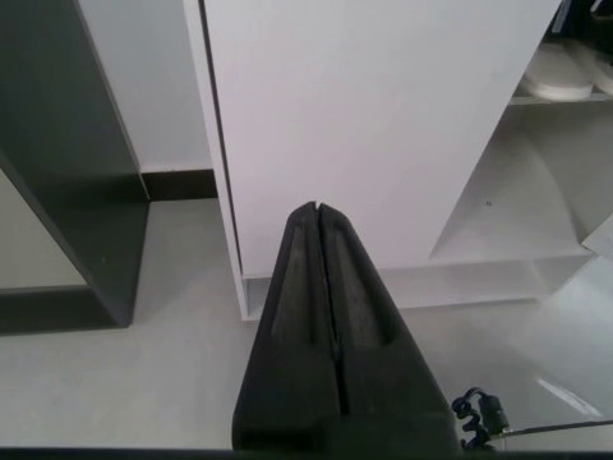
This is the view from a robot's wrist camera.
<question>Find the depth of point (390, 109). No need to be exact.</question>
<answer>approx. 33 centimetres</answer>
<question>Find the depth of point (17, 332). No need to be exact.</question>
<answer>approx. 56 centimetres</answer>
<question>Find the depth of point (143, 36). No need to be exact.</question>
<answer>approx. 52 centimetres</answer>
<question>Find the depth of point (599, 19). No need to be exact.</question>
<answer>approx. 43 centimetres</answer>
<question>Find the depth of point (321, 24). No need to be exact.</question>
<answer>approx. 27 centimetres</answer>
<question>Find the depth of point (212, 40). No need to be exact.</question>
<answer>approx. 27 centimetres</answer>
